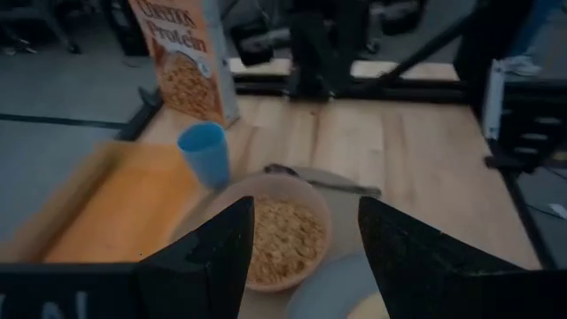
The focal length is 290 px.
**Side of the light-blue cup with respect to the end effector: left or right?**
Left, I think.

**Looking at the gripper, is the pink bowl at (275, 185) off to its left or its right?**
Left, as far as I can tell.

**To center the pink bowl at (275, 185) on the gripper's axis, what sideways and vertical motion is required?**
Go 1.1 inches left and 5.3 inches down.

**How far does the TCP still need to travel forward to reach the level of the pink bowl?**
Around 12.5 inches to go.

